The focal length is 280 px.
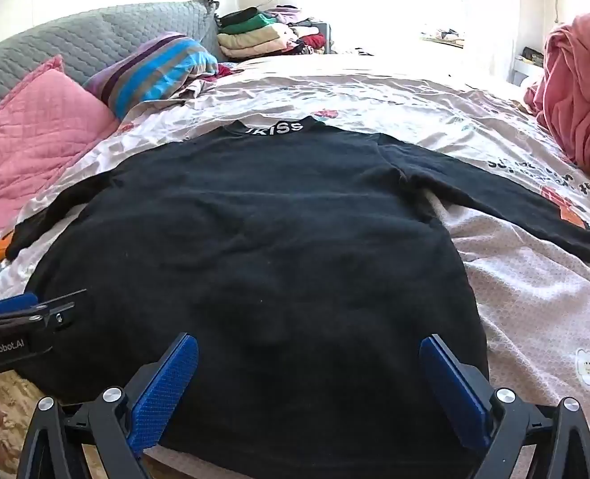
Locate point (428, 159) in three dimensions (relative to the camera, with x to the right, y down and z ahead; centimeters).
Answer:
(17.6, -11.1, 32.6)

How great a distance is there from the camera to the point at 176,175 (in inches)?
13.45

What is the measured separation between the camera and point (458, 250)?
0.656ft

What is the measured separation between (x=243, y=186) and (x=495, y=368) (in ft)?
0.961

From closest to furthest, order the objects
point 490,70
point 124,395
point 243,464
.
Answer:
point 124,395, point 243,464, point 490,70

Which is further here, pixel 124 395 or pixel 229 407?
pixel 229 407

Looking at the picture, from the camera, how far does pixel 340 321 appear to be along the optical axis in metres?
0.156

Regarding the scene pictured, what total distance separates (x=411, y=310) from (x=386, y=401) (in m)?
0.058

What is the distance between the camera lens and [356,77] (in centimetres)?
70.8

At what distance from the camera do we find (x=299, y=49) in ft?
5.408

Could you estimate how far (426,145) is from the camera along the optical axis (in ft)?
1.240

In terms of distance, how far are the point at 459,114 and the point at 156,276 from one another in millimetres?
646

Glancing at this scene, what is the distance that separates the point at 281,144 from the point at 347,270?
26.2 centimetres

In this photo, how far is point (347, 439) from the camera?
11.0 cm

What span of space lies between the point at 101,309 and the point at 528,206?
447 mm

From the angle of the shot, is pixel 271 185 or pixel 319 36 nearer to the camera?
pixel 271 185

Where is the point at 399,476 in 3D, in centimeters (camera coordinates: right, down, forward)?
(5.2, 11.8, 9.2)

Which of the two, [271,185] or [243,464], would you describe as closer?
[243,464]

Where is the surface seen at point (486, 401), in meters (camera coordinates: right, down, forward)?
(0.056, 0.046, 0.055)

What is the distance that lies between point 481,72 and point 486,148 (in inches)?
105.36

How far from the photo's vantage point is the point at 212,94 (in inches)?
29.14

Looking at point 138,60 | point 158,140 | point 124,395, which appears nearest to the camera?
point 124,395

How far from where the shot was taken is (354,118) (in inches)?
18.84
